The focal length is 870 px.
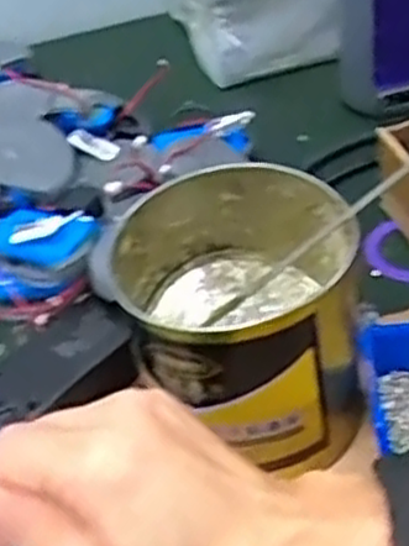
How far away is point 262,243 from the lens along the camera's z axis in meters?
0.504

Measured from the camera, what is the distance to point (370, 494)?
30.4cm

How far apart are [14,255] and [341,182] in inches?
9.39

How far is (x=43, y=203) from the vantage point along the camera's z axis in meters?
0.584

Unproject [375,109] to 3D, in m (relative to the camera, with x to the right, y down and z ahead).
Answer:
(0.138, -0.132, 0.685)

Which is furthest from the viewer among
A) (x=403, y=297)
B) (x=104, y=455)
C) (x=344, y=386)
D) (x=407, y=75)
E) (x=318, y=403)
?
(x=407, y=75)

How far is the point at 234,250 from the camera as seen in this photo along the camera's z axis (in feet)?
1.676

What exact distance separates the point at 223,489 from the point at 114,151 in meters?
0.387

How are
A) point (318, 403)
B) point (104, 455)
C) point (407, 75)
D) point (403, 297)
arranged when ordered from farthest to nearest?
point (407, 75) > point (403, 297) > point (318, 403) > point (104, 455)

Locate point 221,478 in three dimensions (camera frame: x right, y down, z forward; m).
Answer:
(0.006, 0.068, 0.299)

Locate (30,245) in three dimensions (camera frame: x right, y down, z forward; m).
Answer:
(-0.107, -0.018, 0.554)

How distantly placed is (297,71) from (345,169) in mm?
145

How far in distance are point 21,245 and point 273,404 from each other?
0.209 m

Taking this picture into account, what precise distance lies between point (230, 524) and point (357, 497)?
0.046 metres

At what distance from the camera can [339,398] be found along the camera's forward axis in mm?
486

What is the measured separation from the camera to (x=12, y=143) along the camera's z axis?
0.597m

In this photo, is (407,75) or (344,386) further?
(407,75)

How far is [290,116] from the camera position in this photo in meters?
0.733

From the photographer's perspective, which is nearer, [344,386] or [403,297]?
[344,386]

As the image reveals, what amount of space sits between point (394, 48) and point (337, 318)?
0.964 feet

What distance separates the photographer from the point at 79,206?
0.572 meters

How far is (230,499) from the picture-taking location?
29.4 cm

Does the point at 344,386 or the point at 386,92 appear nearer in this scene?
the point at 344,386
